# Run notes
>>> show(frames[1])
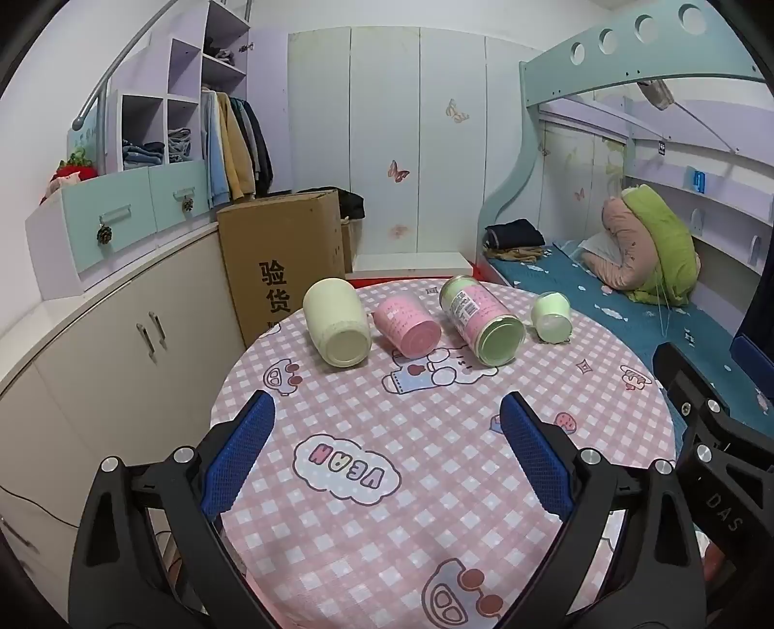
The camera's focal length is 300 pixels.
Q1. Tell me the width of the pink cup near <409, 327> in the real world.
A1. Around 0.057 metres

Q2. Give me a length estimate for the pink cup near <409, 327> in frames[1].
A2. Around 0.085 metres

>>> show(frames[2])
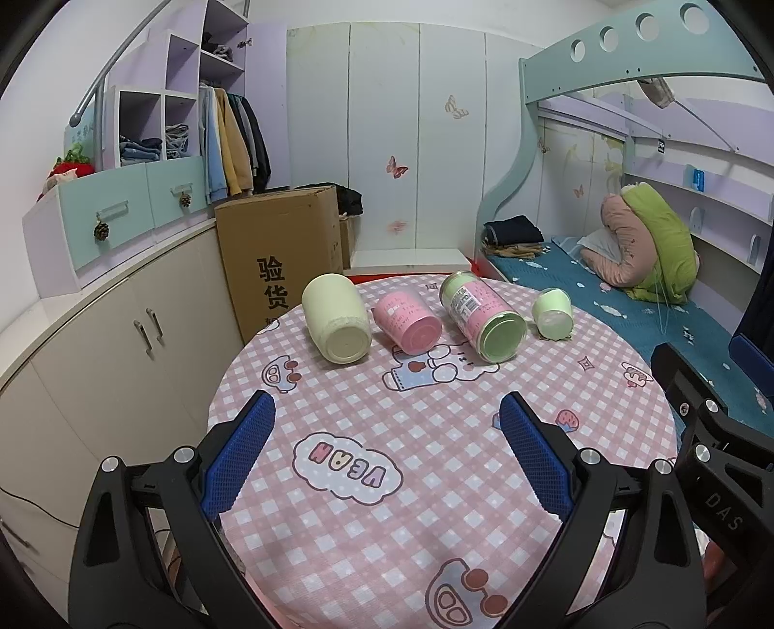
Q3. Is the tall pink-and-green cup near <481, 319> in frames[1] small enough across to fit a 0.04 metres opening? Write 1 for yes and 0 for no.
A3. 0

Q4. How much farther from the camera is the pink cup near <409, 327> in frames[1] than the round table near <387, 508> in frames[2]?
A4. 0.147 metres

